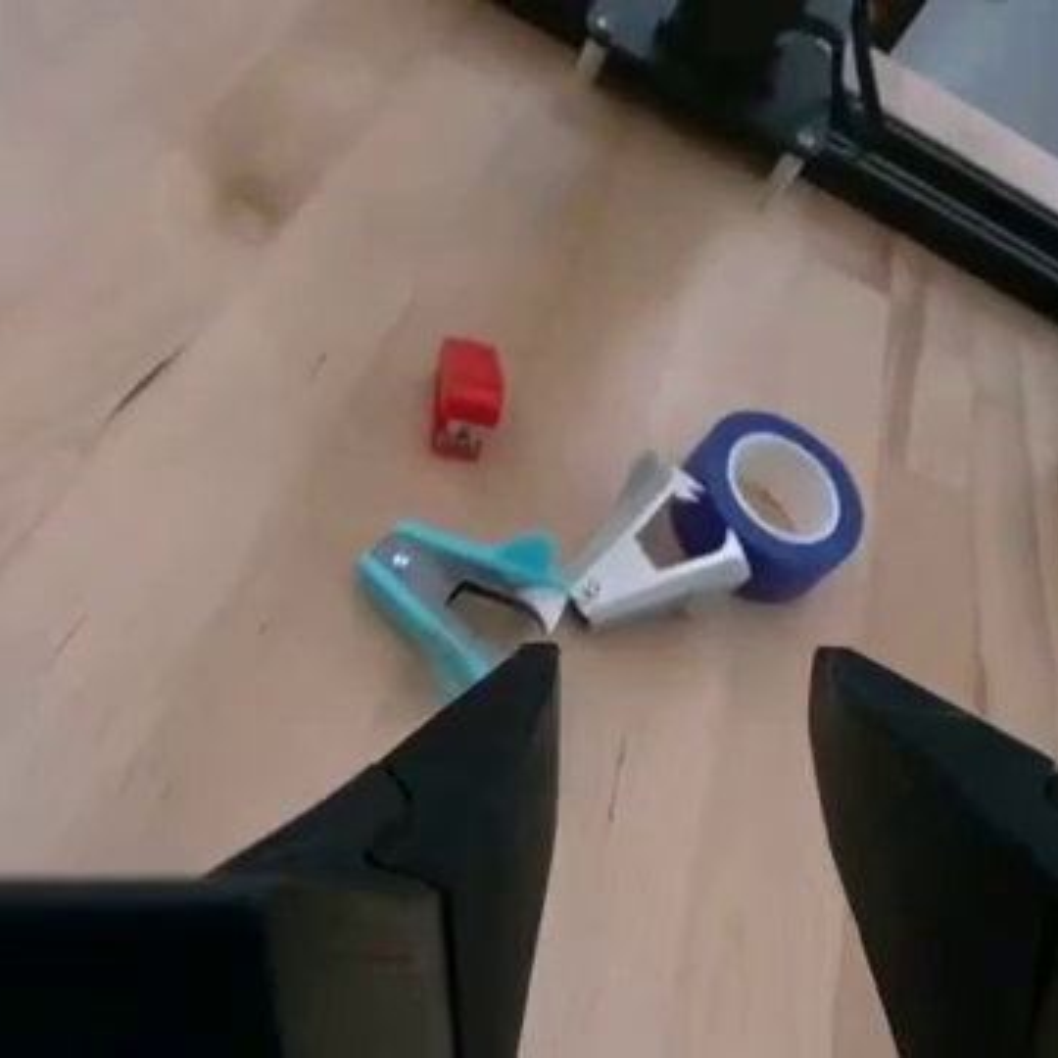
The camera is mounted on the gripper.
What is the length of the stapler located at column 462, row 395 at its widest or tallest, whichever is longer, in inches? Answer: 1.5
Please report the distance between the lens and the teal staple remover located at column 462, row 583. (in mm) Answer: 257
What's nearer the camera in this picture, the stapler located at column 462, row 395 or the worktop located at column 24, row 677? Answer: worktop
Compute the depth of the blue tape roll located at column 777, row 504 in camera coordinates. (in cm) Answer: 31.1
